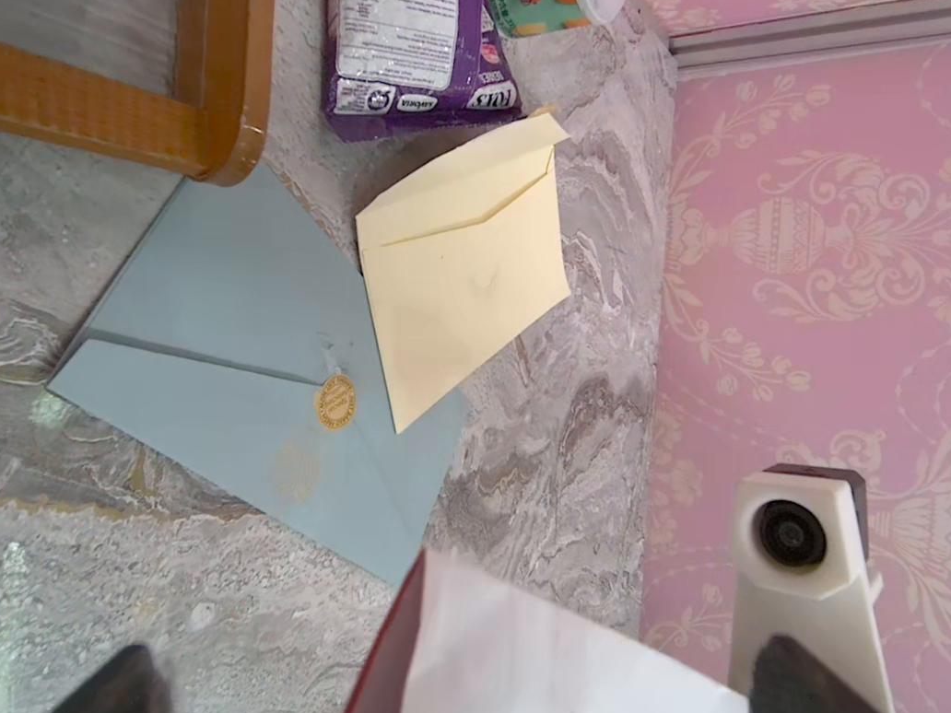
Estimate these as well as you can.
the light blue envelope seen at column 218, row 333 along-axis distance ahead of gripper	0.151 meters
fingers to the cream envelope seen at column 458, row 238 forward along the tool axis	0.288 meters
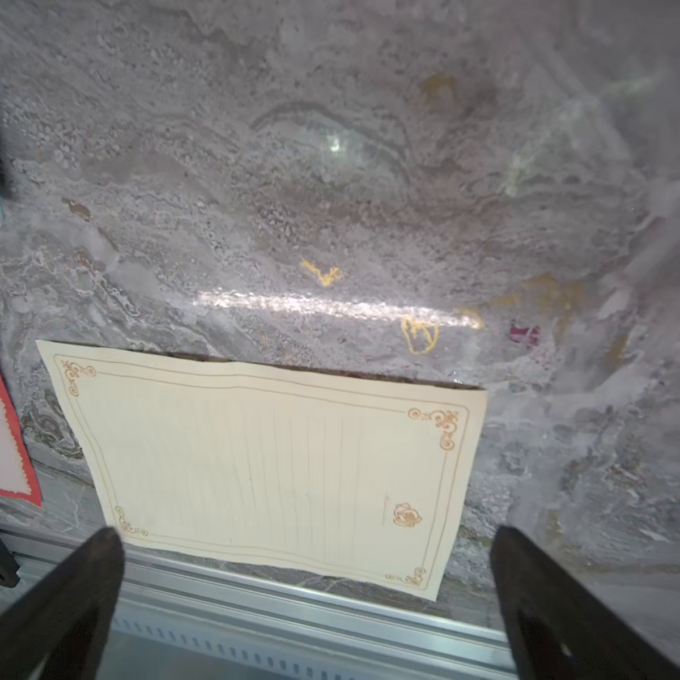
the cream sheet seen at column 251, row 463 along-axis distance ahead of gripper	0.088 meters
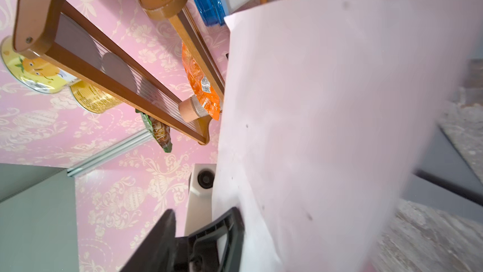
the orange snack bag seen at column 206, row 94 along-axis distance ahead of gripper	0.264 meters
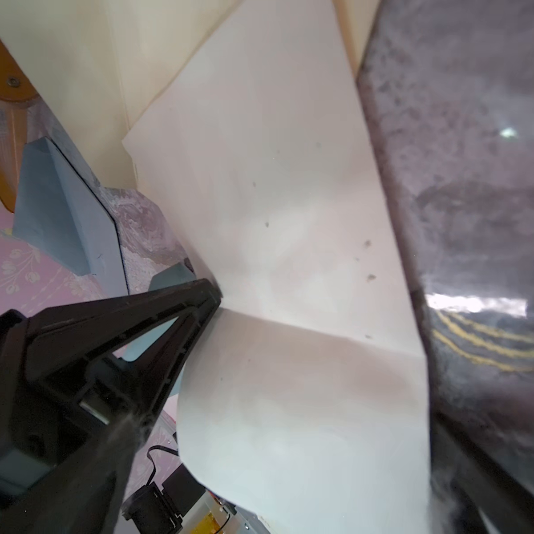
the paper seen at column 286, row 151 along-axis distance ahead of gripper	0.026 meters
